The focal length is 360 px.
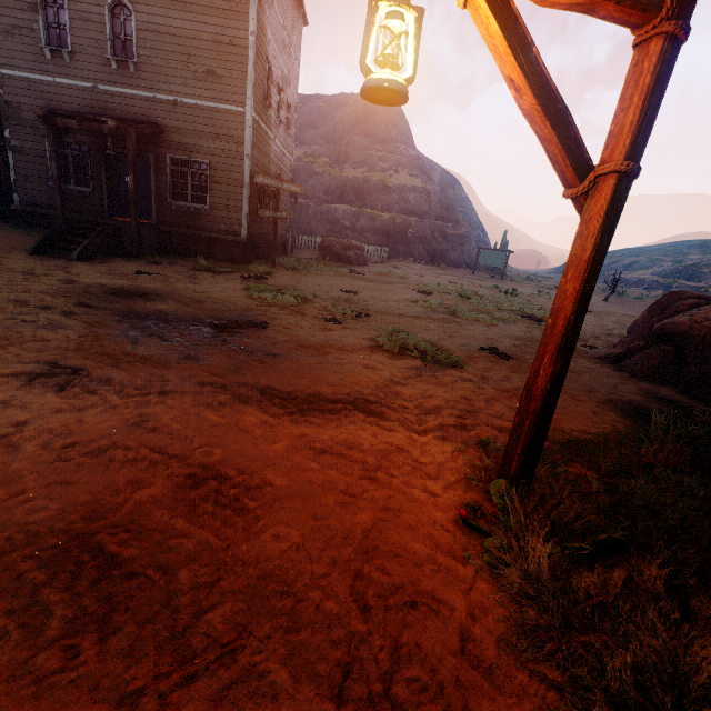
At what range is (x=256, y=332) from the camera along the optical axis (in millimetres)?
5816

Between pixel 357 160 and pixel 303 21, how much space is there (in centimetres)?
2394

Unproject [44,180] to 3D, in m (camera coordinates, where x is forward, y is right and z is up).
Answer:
(12.28, -10.73, 6.04)

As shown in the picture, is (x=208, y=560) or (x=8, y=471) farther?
(x=8, y=471)

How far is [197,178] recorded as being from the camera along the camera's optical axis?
59.9ft

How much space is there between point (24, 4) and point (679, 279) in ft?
145

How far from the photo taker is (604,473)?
3186 mm

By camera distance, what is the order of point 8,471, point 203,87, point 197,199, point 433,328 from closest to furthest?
1. point 8,471
2. point 433,328
3. point 203,87
4. point 197,199

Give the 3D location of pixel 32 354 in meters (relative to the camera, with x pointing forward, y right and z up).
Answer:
(3.85, -3.50, 0.01)

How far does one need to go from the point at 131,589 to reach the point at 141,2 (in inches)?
622

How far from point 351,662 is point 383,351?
4566mm

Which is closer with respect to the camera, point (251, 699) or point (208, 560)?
point (251, 699)

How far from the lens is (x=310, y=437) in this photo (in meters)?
3.11

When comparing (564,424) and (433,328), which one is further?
(433,328)

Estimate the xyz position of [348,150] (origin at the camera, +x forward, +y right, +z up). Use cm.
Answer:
(4147, -84, 2391)

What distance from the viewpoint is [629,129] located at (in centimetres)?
191

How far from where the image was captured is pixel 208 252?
517 inches

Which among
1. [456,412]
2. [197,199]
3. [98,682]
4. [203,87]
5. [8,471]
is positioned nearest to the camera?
[98,682]

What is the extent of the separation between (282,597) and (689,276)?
1705 inches

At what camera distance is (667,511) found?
2578mm

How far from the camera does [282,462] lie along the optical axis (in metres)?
2.74

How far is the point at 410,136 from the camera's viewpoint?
51188 millimetres

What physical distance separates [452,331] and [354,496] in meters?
6.16
